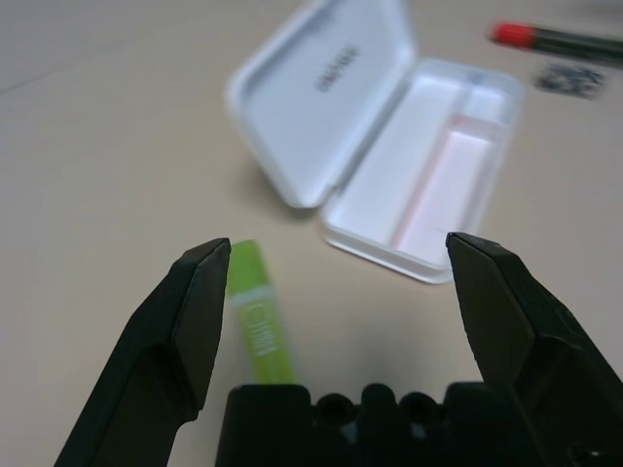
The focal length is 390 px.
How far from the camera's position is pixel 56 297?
21.7 centimetres

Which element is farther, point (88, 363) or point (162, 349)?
point (88, 363)

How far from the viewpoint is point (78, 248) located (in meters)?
0.237

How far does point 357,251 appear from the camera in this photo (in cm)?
23.0

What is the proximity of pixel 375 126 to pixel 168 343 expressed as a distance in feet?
0.840

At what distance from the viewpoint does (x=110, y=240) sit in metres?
0.241

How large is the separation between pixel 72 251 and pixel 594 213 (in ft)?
1.074

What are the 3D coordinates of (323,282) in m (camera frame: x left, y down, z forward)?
(-0.006, 0.027, 0.219)

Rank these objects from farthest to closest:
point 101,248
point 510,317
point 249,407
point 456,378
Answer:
point 101,248
point 456,378
point 510,317
point 249,407

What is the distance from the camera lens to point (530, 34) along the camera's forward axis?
350mm

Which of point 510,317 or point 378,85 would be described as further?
point 378,85

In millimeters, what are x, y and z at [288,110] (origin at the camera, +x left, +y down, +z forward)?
(13, -69, 211)

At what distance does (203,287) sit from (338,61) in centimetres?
19.4

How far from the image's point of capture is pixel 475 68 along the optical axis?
340mm

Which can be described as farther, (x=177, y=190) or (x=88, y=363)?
(x=177, y=190)

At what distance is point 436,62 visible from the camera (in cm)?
34.4

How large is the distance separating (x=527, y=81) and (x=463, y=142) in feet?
0.357

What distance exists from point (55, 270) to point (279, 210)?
0.458 ft

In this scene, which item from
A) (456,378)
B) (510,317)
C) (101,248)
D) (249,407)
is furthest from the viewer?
(101,248)

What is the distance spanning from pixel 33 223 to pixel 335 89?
8.49 inches

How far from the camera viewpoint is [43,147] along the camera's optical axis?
0.298m

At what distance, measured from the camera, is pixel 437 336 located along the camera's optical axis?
197mm

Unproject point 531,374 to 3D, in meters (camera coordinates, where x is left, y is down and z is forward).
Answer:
(-0.045, 0.029, 0.078)
